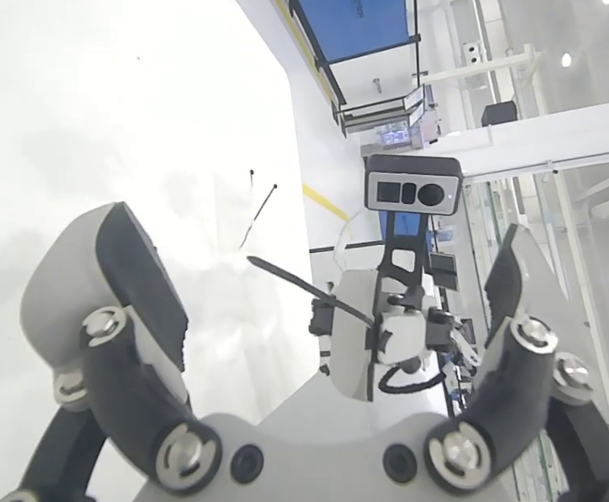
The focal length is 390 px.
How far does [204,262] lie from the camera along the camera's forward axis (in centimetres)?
39.4

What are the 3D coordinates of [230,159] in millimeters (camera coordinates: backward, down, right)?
(-472, -119, -96)

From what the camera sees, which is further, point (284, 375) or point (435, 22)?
point (435, 22)

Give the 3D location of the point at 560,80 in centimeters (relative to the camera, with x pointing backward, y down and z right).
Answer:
(-358.4, -179.7, 271.7)

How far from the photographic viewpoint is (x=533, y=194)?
14.152ft

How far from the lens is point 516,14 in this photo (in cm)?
389.7

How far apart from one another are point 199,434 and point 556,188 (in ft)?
16.421

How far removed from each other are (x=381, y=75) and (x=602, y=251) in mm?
2958

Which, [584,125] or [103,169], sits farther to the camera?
[584,125]

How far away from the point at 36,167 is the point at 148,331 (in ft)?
0.641

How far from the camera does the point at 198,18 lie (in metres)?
0.415

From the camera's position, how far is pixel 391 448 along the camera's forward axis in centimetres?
6.7

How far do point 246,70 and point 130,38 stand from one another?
0.832 ft

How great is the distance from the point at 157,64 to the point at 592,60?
168.74 inches

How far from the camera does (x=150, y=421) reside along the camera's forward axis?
0.244 ft

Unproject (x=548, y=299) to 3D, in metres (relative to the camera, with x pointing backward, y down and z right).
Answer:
(-0.092, 0.012, 0.061)

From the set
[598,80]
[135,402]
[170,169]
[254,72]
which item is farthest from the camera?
[598,80]

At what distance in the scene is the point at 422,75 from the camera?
3962 millimetres

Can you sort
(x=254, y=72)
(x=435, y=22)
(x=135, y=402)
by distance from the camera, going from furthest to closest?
(x=435, y=22) → (x=254, y=72) → (x=135, y=402)

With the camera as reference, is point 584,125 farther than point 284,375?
Yes

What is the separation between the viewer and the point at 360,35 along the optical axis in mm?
2958

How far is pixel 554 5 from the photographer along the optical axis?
3431mm

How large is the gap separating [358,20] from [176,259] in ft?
10.238
